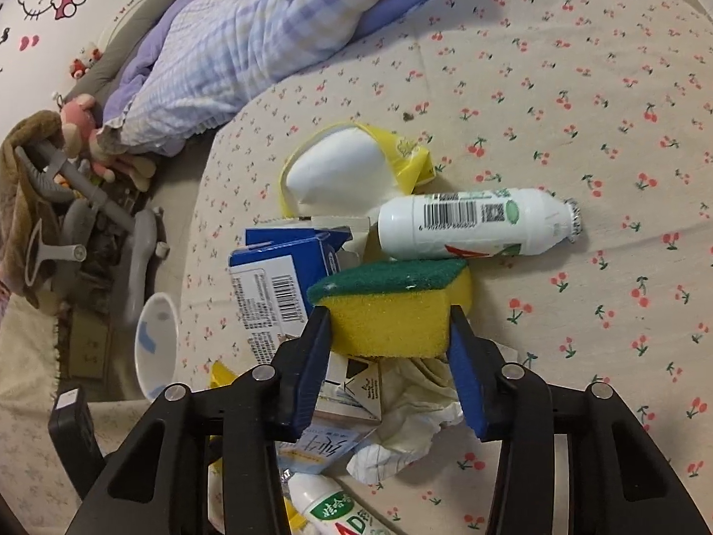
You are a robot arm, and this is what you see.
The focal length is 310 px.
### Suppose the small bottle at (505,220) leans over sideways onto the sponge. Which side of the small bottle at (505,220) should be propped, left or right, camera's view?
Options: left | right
left

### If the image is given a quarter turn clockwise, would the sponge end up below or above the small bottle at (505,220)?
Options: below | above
above

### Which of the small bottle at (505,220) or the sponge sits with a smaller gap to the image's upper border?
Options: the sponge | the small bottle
the small bottle

